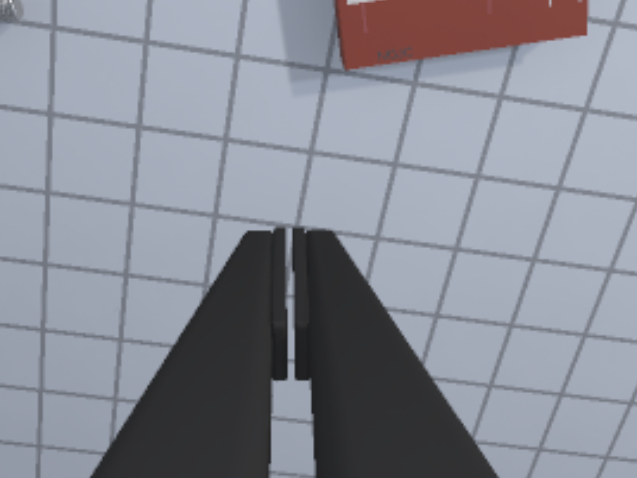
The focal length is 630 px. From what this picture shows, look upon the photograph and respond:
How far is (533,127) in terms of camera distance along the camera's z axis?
1.219 ft

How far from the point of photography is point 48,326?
425mm

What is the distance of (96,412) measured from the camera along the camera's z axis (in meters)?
0.464

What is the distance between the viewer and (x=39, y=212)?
1.251 ft
